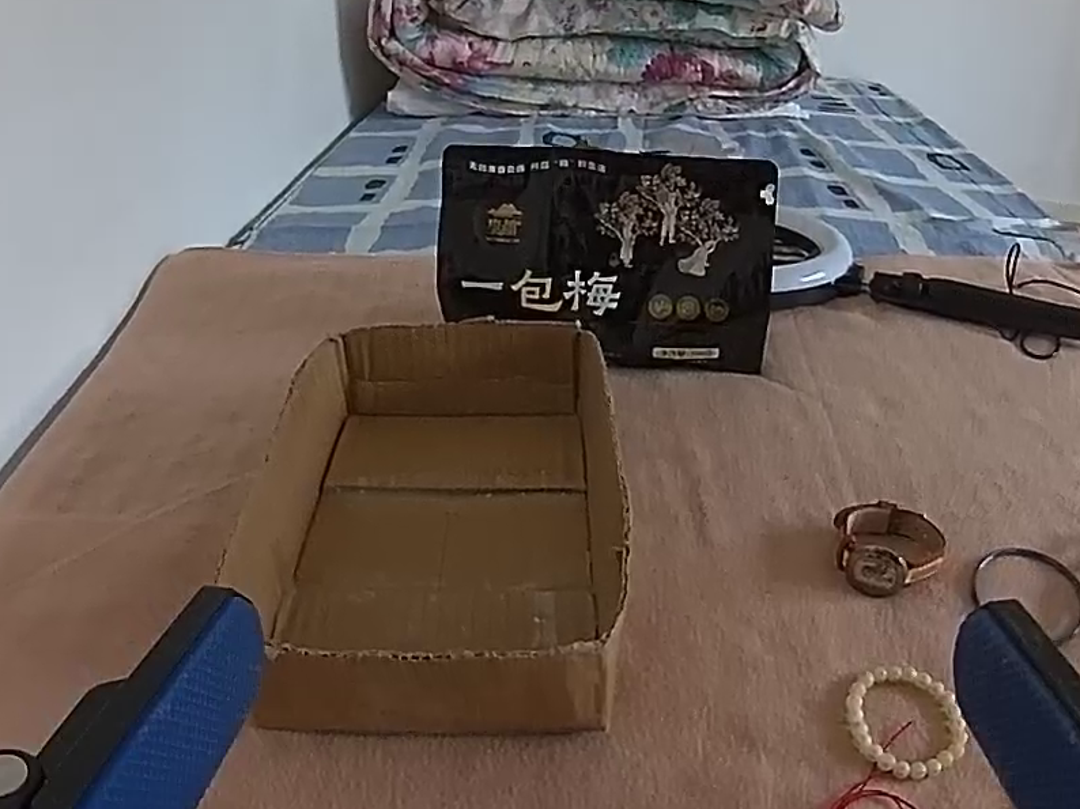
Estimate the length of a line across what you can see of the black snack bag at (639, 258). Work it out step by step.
Actual size ≈ 23.8 cm
Endpoints: (436, 244), (774, 268)
Size in the image = √((774 - 436)² + (268 - 244)²) = 339 px
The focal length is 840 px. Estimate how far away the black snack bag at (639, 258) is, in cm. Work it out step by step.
Depth = focal length · actual size / size in the image = 840 · 23.8 / 339 = 59.0 cm
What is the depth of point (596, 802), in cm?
30.7
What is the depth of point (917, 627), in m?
0.388
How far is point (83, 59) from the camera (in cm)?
54.1
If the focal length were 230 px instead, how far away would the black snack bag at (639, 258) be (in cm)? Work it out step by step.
Depth = focal length · actual size / size in the image = 230 · 23.8 / 339 = 16.1 cm
